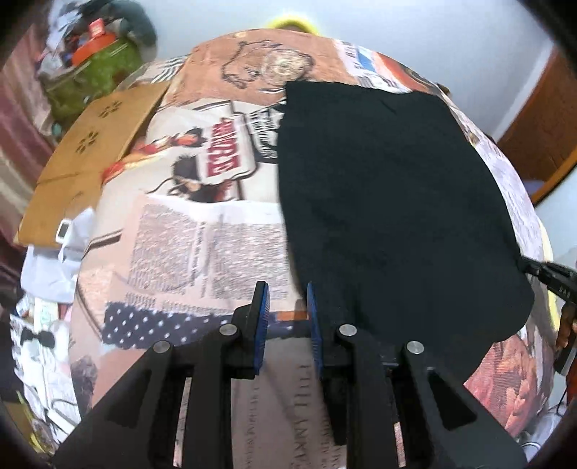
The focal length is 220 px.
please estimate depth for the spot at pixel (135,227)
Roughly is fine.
7 inches
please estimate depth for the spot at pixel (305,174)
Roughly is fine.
8 inches
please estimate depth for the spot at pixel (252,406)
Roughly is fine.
4 inches
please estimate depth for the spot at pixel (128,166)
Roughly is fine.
9 inches
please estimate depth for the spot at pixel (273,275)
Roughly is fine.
7 inches
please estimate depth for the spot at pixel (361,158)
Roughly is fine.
9 inches
